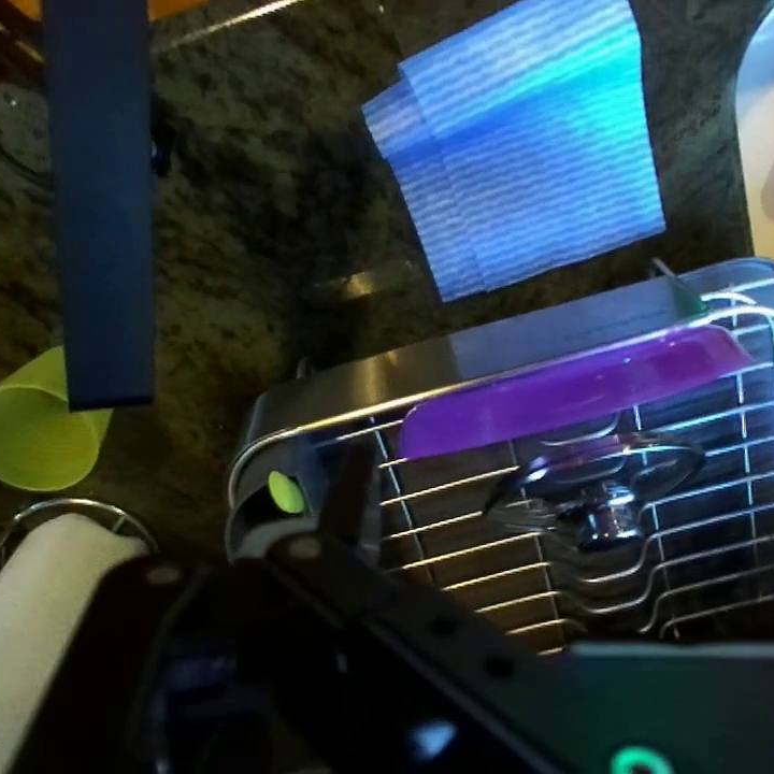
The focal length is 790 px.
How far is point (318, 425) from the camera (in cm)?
44.7
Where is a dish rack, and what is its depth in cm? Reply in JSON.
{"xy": [638, 312], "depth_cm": 46.0}
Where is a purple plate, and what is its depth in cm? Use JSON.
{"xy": [573, 393], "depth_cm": 32.8}
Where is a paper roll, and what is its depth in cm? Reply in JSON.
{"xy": [3, 668], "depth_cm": 46.8}
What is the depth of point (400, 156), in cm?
47.5
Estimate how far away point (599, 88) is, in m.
0.470
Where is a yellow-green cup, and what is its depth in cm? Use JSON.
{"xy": [36, 429], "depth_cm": 49.9}
